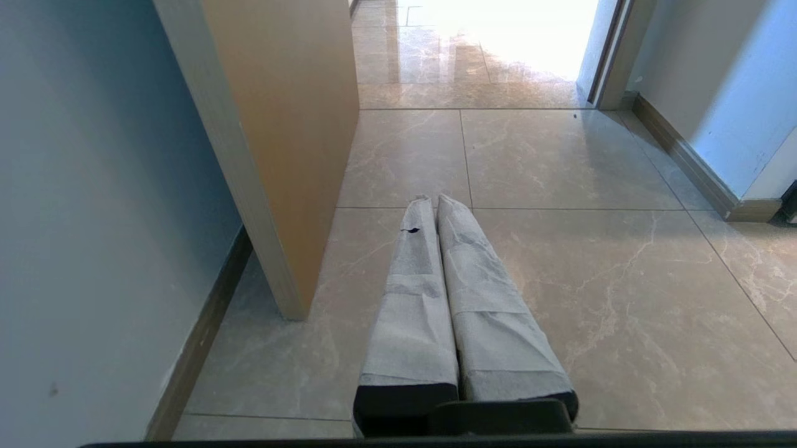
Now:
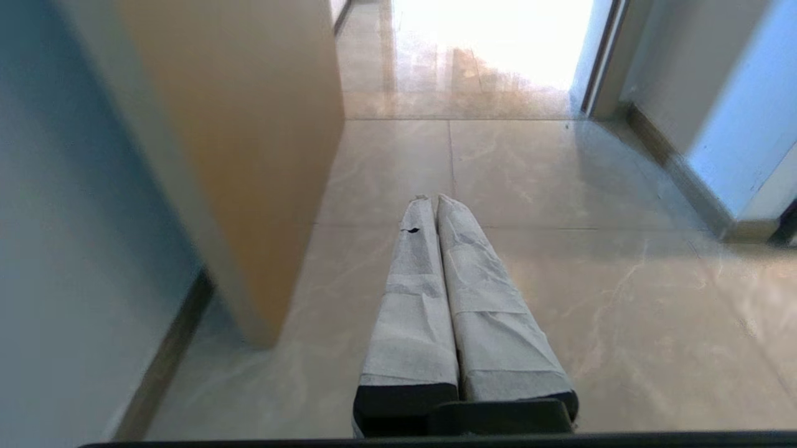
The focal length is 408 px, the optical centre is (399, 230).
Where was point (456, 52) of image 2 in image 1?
[463, 46]
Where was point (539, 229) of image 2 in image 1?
[552, 211]
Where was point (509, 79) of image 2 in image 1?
[517, 71]
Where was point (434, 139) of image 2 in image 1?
[447, 128]
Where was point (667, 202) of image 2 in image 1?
[673, 185]
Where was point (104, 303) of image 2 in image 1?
[155, 270]
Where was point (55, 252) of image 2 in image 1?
[117, 219]
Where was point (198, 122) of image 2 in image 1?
[251, 98]
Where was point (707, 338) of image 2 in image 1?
[714, 308]
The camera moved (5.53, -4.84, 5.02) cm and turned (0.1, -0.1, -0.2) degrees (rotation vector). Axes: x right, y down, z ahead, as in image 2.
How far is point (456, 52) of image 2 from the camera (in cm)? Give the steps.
In image 1: (463, 46)
Lens distortion: small
With the camera's turn undone = (463, 46) rotated by (-0.1, 0.1, 0.2) degrees = (464, 47)
Shift in x = 464 - 456 = 8 px, too small to triangulate
Depth by eye ≈ 208.9 cm
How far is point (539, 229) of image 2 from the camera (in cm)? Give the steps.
In image 1: (552, 211)
Lens distortion: small
With the camera's turn undone = (552, 211) rotated by (-0.1, 0.1, 0.2) degrees = (553, 212)
Shift in y = 212 - 229 = -17 px
Pixels from centre = 212 - 230 = -18 px
Depth = (focal length · move down - pixels from centre · move ahead) / shift = (408 · (-4.84) - (-18) · 5.02) / (-17) = (-1974.72 - (-90.36)) / (-17) = -1884.36 / (-17) = 110.8 cm
